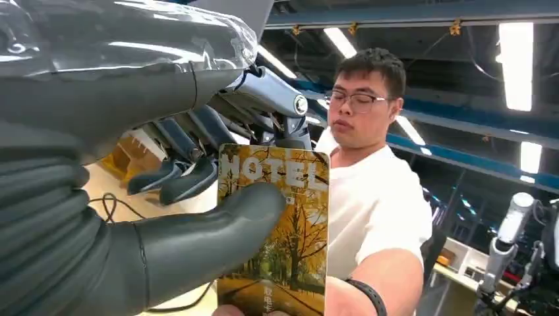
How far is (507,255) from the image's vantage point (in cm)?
145.8

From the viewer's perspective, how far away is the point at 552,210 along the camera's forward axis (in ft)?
4.567

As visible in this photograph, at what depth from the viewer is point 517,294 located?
4.682 feet

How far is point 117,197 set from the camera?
714 mm
